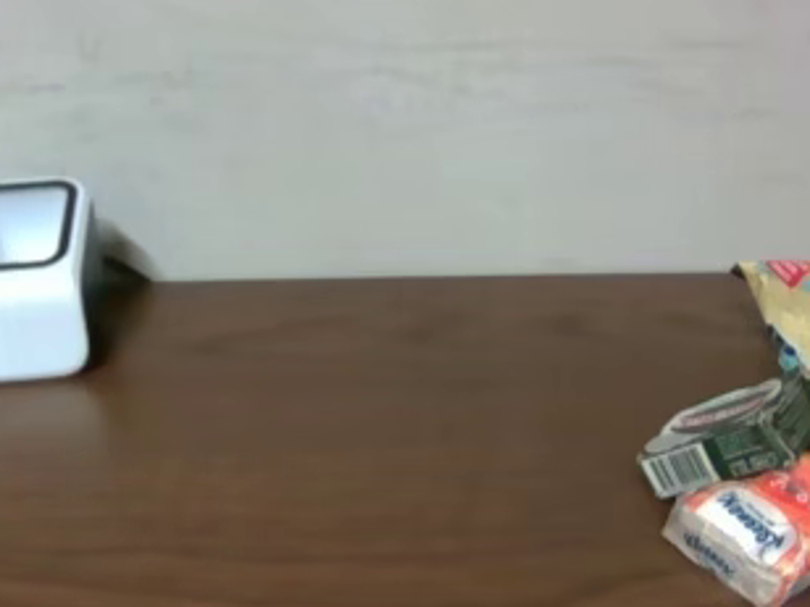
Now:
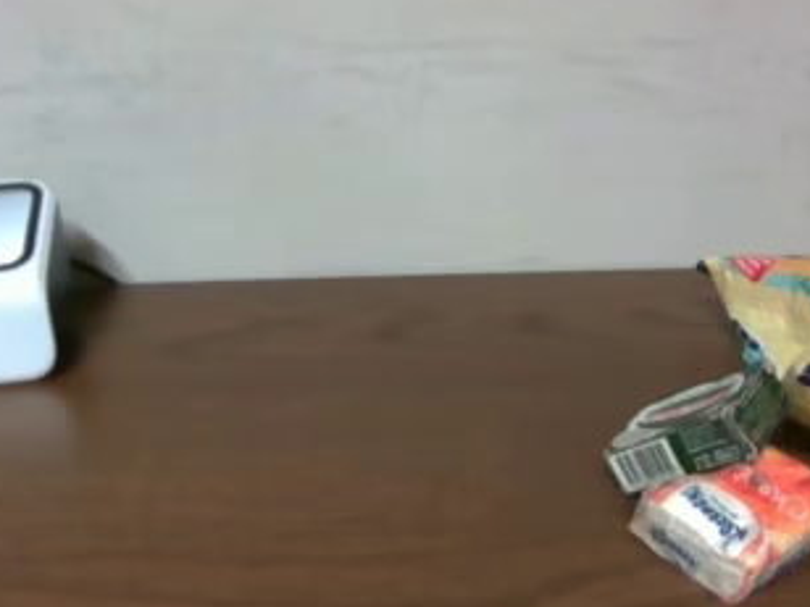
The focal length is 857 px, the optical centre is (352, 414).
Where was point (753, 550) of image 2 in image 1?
[790, 558]
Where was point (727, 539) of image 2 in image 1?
[763, 547]
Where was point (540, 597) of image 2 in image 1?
[572, 602]
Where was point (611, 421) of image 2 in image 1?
[645, 426]
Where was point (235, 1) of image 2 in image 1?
[271, 1]
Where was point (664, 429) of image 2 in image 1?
[698, 434]
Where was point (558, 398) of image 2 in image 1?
[591, 401]
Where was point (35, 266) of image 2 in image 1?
[69, 263]
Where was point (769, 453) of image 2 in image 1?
[807, 460]
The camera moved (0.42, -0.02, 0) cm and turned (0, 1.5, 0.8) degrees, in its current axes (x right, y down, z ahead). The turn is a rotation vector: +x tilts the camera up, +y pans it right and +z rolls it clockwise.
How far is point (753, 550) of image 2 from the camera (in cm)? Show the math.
Match in image 1: (790, 558)
Lens distortion: small
With the camera's turn undone = (790, 558) rotated by (0, -1.5, -0.8) degrees = (764, 550)
Parallax in x = 764 − 753 = 11 px
Pixels from centre = 764 − 352 = 412 px
Depth = (focal length × move right − pixels from centre × move ahead) ÷ parallax = (857 × 0.42 − 412 × 0) ÷ 11 = (359.94 − 0) ÷ 11 = 359.94 ÷ 11 = 32.7 cm
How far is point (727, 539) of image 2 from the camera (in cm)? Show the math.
Match in image 1: (763, 547)
Lens distortion: small
With the camera's turn undone = (763, 547) rotated by (0, -1.5, -0.8) degrees = (738, 540)
Parallax in x = 738 − 727 = 11 px
Pixels from centre = 738 − 352 = 386 px
Depth = (focal length × move right − pixels from centre × move ahead) ÷ parallax = (857 × 0.42 − 386 × 0) ÷ 11 = (359.94 − 0) ÷ 11 = 359.94 ÷ 11 = 32.7 cm
